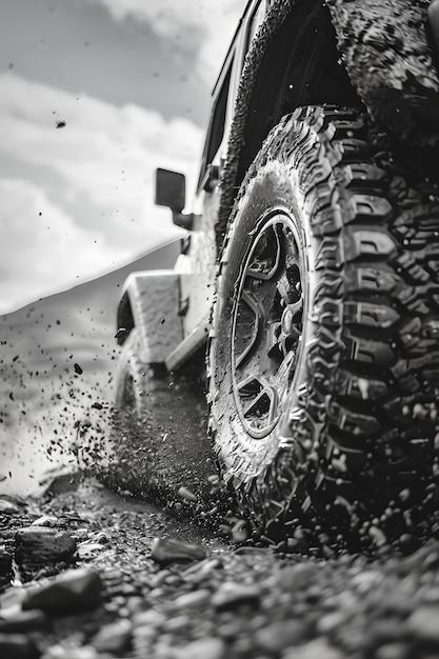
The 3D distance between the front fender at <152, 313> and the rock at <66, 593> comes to six feet.
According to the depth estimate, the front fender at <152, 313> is twelve feet from the camera.
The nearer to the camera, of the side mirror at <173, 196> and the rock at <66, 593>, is the rock.
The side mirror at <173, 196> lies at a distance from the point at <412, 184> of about five feet.
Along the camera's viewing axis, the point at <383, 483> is six feet out.
